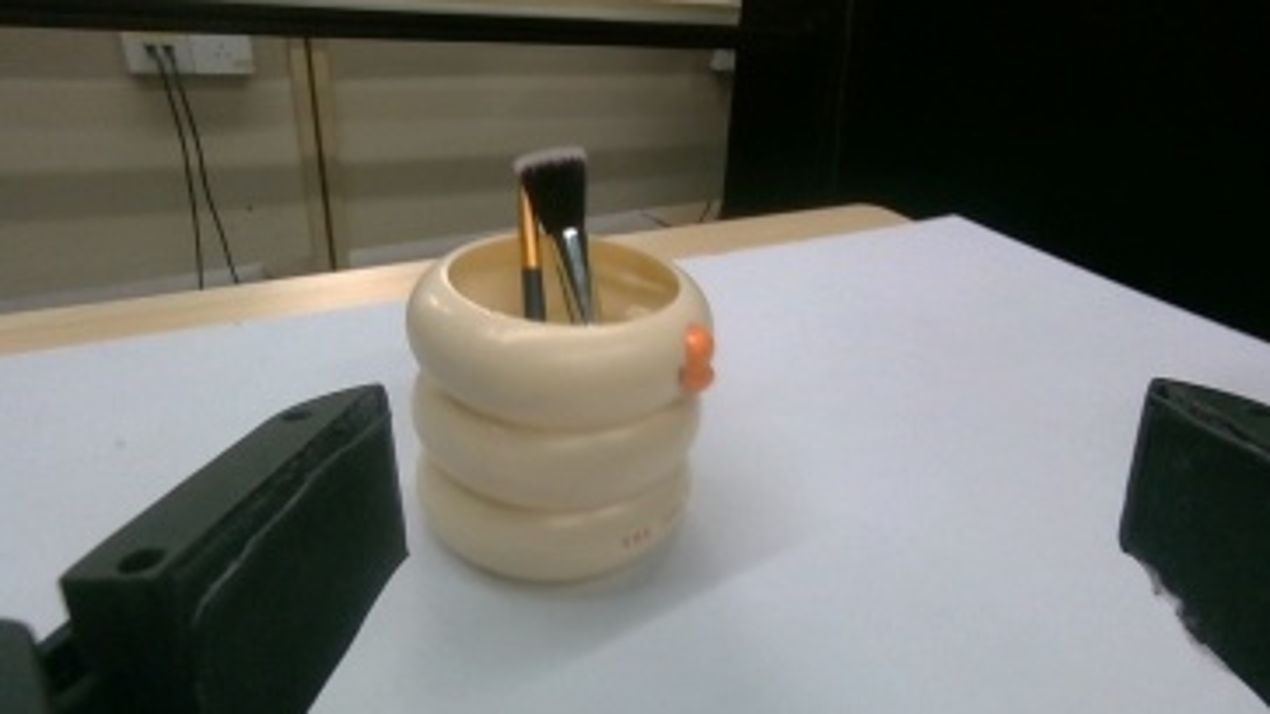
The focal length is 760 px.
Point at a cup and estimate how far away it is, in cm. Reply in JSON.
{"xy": [554, 404], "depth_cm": 22.6}
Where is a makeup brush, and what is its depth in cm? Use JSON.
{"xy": [554, 169], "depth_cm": 27.4}
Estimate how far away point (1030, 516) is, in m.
0.333
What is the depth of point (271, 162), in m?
1.344
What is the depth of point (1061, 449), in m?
0.383
